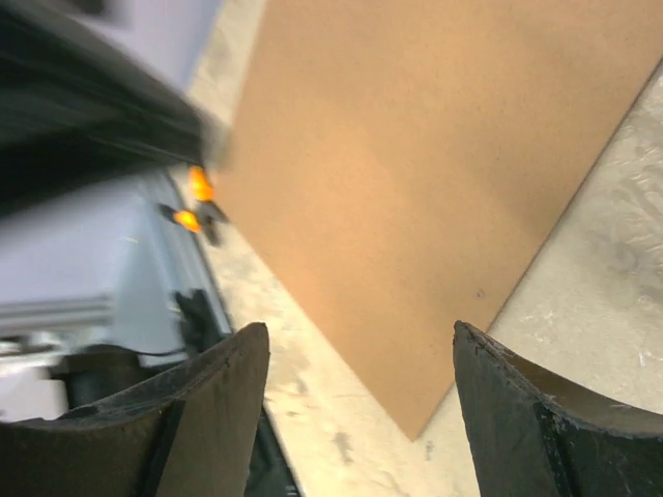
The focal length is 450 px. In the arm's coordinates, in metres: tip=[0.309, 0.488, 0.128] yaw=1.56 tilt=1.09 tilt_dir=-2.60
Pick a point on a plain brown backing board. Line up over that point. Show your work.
Plain brown backing board: at (431, 111)
Where the gripper would land: (510, 314)
Offset right in the image ~ -0.042 m
Offset up in the image ~ 0.112 m
Image right, in the arm's axes = (cos(yaw), sin(yaw)) = (cos(1.56), sin(1.56)) = (0.011, 1.000)
Image up, in the arm's axes = (-sin(yaw), cos(yaw)) = (-1.000, 0.011)
Move = offset right * image right + offset up * image up = -0.042 * (0.011, 1.000) + 0.112 * (-1.000, 0.011) = (-0.112, -0.041) m
Target = tip + move = (0.309, 0.488) + (-0.112, -0.041) = (0.197, 0.447) m
Length of the move = sqrt((-0.112)**2 + (-0.041)**2) = 0.119 m
Lined up before the move (within 0.02 m)? 0.119 >= 0.02, so no
